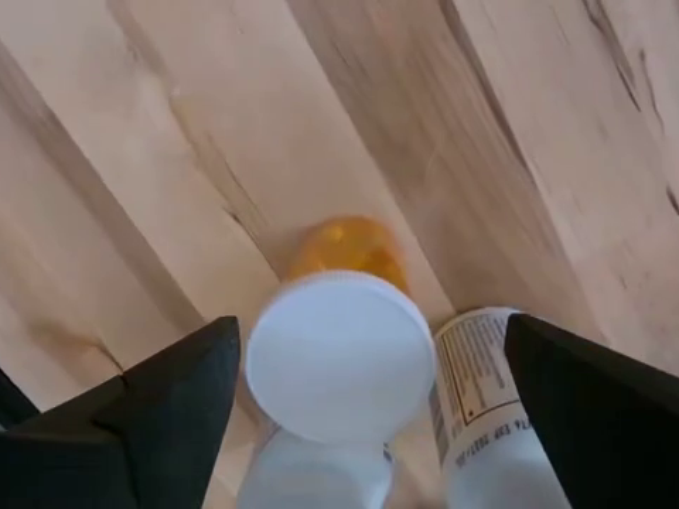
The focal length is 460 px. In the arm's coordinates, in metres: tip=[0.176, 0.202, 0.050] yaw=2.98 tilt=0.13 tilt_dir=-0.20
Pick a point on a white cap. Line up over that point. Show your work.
White cap: at (341, 368)
Where the gripper would land: (379, 333)
Gap right in the image ≈ -0.008 m
Gap up in the image ≈ -0.003 m
Image right, in the arm's axes = (cos(yaw), sin(yaw)) = (cos(2.98), sin(2.98)) = (-0.987, 0.161)
Image up, in the arm's axes = (-sin(yaw), cos(yaw)) = (-0.161, -0.987)
Move = gap right × image right + gap up × image up = -0.008 × (-0.987, 0.161) + (-0.003) × (-0.161, -0.987) = (0.008, 0.002) m
Target = tip + move = (0.176, 0.202) + (0.008, 0.002) = (0.184, 0.204) m
Distance to move = √(0.008² + 0.002²) = 0.008 m
Already lined up (within 0.02 m)? 0.008 < 0.02, so yes
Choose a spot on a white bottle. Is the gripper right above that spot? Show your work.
White bottle: at (498, 471)
Where the gripper would land: (379, 333)
Gap right in the image ≈ 0.031 m
Gap up in the image ≈ -0.033 m
Image right, in the arm's axes = (cos(yaw), sin(yaw)) = (cos(2.98), sin(2.98)) = (-0.987, 0.161)
Image up, in the arm's axes = (-sin(yaw), cos(yaw)) = (-0.161, -0.987)
Move = gap right × image right + gap up × image up = 0.031 × (-0.987, 0.161) + (-0.033) × (-0.161, -0.987) = (-0.025, 0.038) m
Target = tip + move = (0.176, 0.202) + (-0.025, 0.038) = (0.151, 0.240) m
Distance to move = √((-0.025)² + 0.038²) = 0.045 m
Lined up (within 0.02 m)? 0.045 ≥ 0.02, so no
